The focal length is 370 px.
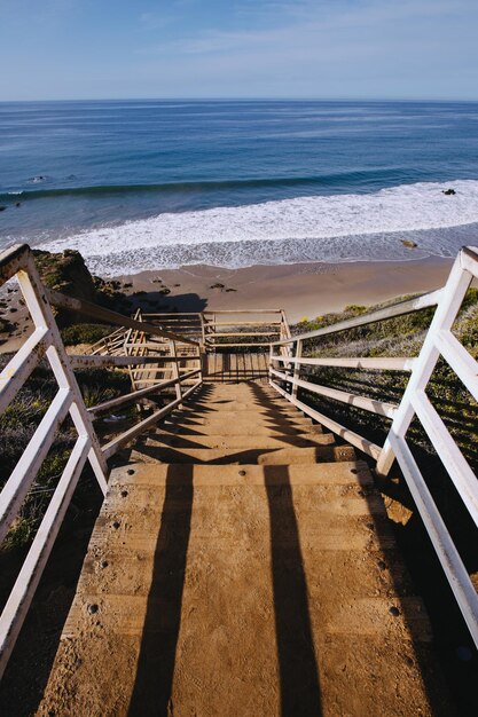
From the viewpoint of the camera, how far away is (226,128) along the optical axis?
244ft

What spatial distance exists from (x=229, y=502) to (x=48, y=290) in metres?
1.53

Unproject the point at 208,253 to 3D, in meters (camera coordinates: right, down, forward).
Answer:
(-1.88, -6.38, 22.52)

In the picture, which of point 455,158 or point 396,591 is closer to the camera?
point 396,591

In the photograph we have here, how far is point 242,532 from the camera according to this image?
2055mm

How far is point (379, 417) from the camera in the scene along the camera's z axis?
4.37 meters

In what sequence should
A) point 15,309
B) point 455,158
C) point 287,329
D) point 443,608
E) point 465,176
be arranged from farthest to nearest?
point 455,158 > point 465,176 > point 15,309 > point 287,329 > point 443,608

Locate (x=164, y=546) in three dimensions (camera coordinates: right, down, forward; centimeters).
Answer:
(-40, 102, 200)

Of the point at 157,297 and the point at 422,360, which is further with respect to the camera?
the point at 157,297

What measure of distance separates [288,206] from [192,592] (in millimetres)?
30807

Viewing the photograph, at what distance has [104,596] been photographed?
1.80 metres

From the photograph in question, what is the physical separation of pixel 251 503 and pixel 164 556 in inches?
21.9

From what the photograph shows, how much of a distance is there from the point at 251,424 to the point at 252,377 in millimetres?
5275

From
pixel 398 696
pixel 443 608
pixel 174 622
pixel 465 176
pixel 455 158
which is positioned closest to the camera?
pixel 398 696

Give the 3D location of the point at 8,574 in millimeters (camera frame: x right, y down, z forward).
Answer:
(-1598, 1498, 2568)

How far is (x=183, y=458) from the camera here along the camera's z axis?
267 centimetres

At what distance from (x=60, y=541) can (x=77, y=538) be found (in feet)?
0.42

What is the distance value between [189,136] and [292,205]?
43.9 metres

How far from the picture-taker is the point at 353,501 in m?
2.17

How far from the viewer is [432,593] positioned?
98.3 inches

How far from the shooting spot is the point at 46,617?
2.26 metres

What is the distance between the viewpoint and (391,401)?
4641 millimetres

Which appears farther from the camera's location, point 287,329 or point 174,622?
point 287,329
